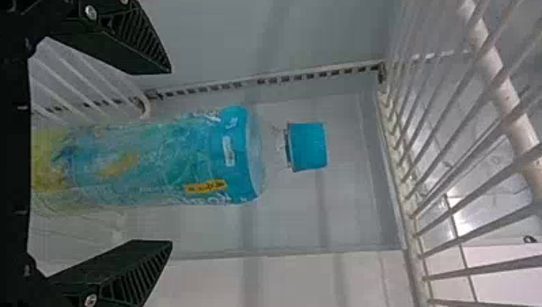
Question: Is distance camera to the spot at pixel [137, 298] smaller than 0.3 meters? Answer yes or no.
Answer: yes

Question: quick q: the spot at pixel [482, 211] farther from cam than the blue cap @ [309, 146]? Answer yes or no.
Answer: yes

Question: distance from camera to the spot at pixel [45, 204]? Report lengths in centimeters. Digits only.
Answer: 19.1

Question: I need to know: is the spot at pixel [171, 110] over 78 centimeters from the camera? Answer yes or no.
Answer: no

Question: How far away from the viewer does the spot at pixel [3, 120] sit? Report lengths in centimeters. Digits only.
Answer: 8.1

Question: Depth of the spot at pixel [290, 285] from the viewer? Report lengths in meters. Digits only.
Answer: 0.264

